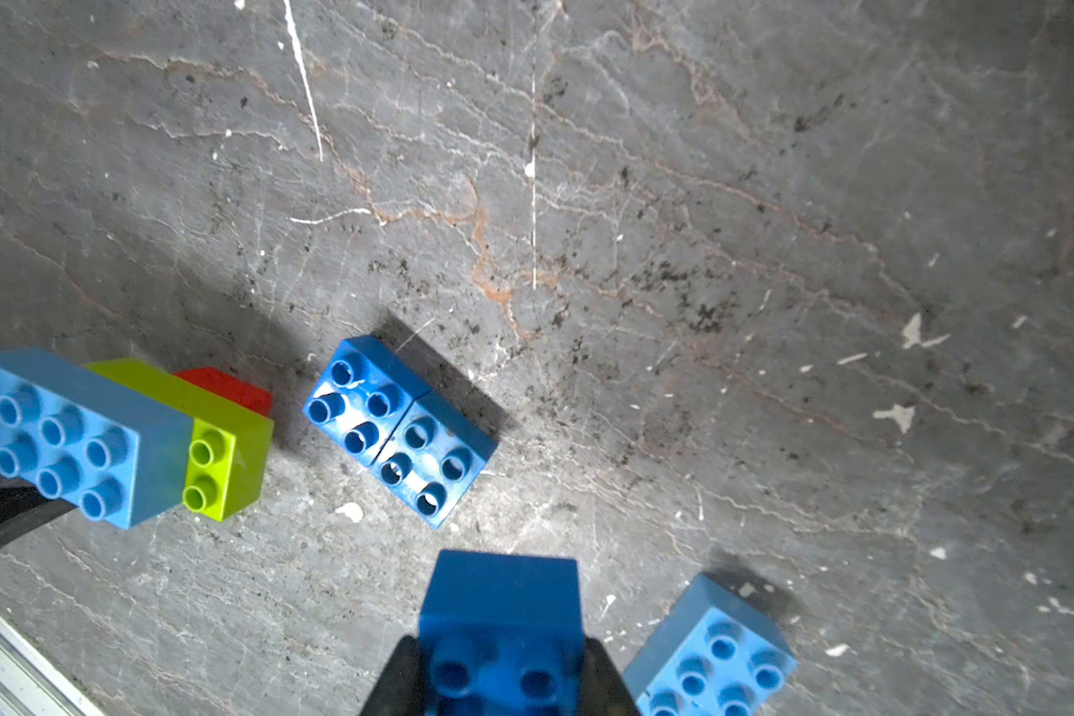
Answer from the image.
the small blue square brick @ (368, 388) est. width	3 cm
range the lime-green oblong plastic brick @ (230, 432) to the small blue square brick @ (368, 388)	5 cm
